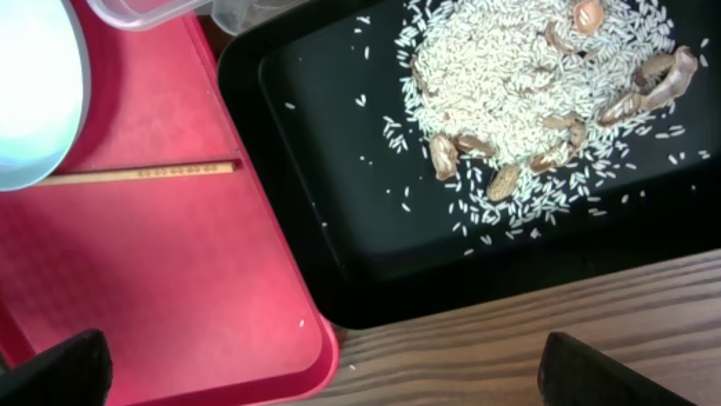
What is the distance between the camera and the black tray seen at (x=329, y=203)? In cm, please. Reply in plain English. Looking through the camera, the black tray seen at (x=329, y=203) is about 29.3 centimetres away.
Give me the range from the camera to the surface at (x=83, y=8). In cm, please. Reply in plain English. Measured from the camera, the surface at (x=83, y=8) is 27.0 centimetres away.
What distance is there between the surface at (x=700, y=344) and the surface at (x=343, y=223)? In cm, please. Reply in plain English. Measured in 3D, the distance from the surface at (x=700, y=344) to the surface at (x=343, y=223) is 23.1 centimetres.
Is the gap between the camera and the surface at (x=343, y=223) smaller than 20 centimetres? No.
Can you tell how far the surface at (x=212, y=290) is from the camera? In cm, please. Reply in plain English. From the lens, the surface at (x=212, y=290) is about 33.0 centimetres away.
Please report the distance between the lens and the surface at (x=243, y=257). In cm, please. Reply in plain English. The depth of the surface at (x=243, y=257) is 31.7 centimetres.
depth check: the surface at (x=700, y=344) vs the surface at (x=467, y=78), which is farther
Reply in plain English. Depth comparison of the surface at (x=700, y=344) and the surface at (x=467, y=78): the farther is the surface at (x=700, y=344).
